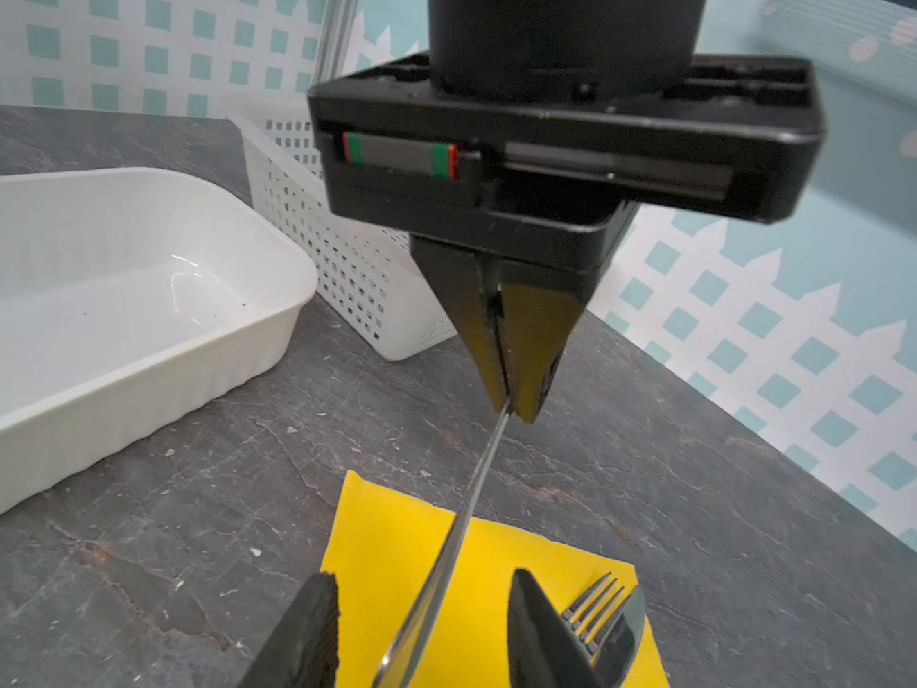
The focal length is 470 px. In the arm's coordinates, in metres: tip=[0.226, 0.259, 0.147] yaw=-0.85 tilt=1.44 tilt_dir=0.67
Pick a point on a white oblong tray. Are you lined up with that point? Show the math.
White oblong tray: pixel (55, 459)
Spot straight below the gripper: below the image
Error right in the image ≈ -0.125 m
Error up in the image ≈ 0.090 m
Image right, in the arm's axes = (cos(yaw), sin(yaw)) = (cos(-0.85), sin(-0.85)) = (0.660, -0.751)
Image up, in the arm's axes = (-sin(yaw), cos(yaw)) = (0.751, 0.660)
Move = error right × image right + error up × image up = -0.125 × (0.660, -0.751) + 0.090 × (0.751, 0.660) = (-0.015, 0.153) m
Target = tip + move = (0.226, 0.259) + (-0.015, 0.153) = (0.211, 0.412) m
Distance to move = √((-0.015)² + 0.153²) = 0.154 m
Lined up (within 0.02 m)? 0.154 ≥ 0.02, so no
